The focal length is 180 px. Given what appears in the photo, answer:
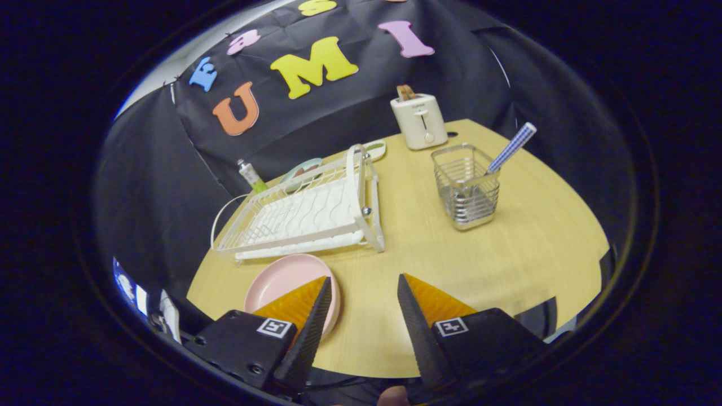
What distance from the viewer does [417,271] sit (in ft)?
0.721

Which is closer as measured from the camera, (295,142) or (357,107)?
(357,107)

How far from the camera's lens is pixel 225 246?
0.352 m

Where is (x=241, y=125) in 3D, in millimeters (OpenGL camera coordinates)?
(-676, 514, -708)

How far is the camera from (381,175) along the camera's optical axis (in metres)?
0.470

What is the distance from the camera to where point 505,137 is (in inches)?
27.49

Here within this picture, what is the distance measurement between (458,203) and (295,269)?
0.283 metres

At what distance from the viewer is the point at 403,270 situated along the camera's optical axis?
228mm

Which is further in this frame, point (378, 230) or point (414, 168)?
point (414, 168)

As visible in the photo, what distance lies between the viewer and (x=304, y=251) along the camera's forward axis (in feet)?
0.989

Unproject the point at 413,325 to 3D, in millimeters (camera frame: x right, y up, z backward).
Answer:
(27, -79, -82)

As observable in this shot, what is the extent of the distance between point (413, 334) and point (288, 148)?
37.88 inches

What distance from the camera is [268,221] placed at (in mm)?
474

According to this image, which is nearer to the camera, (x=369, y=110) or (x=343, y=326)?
(x=343, y=326)

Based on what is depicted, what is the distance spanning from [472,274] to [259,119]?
1.052m

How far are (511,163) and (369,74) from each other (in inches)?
26.95

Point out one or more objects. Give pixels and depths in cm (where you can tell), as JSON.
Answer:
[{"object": "dish rack", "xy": [304, 217], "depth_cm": 41.9}, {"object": "wire basket", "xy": [465, 186]}]

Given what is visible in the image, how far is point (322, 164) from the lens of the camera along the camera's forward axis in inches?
28.26
